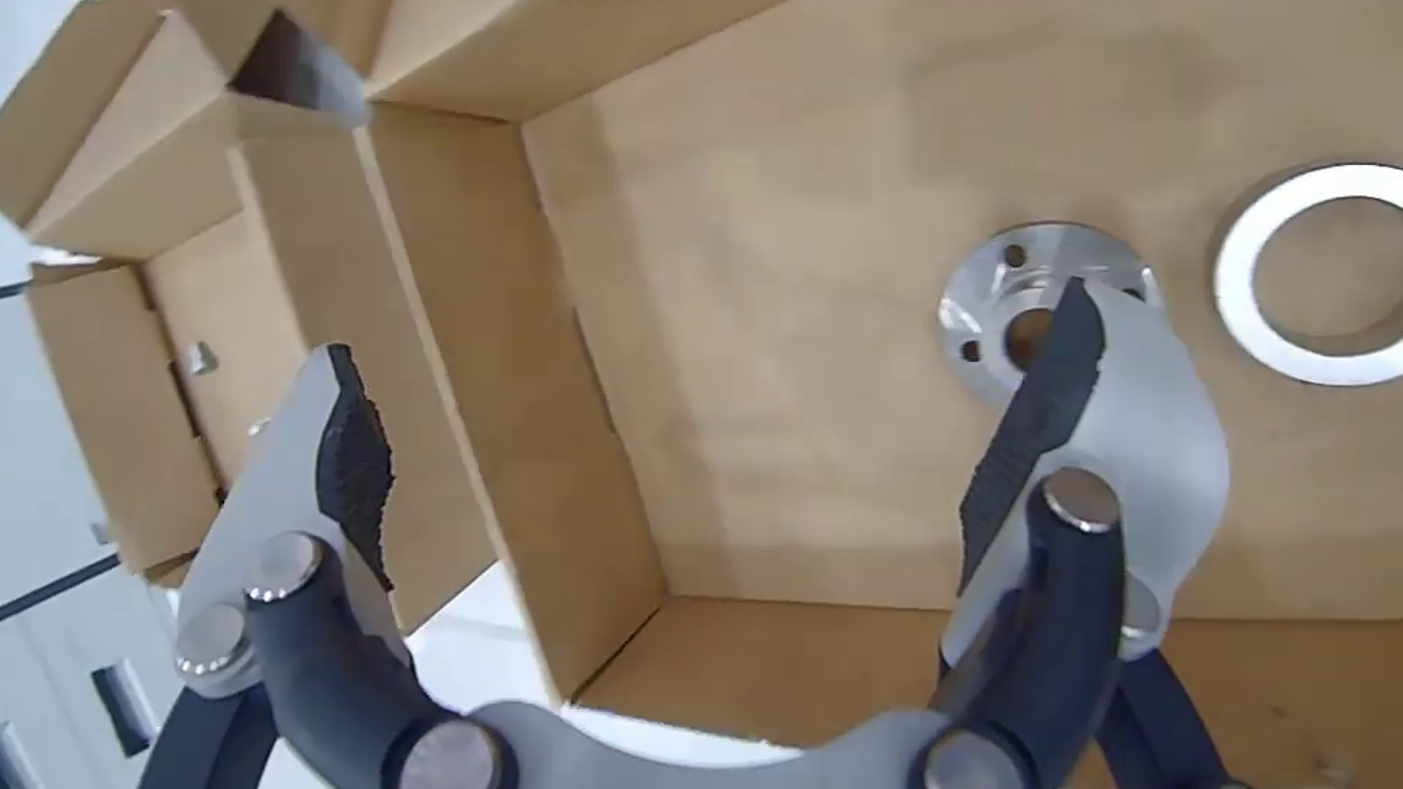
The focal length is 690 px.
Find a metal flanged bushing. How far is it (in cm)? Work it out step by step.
Location: (997, 303)
Opposite edges: (944, 355), (1123, 242)
Size in the image = √((1123 − 944)² + (355 − 242)²) = 212 px
Real size ≈ 5.7 cm
Distance = focal length × real size ÷ size in the image = 690 × 5.7 ÷ 212 = 18.6 cm
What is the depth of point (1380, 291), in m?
0.149
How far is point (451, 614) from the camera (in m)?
0.390
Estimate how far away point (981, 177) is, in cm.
18.9
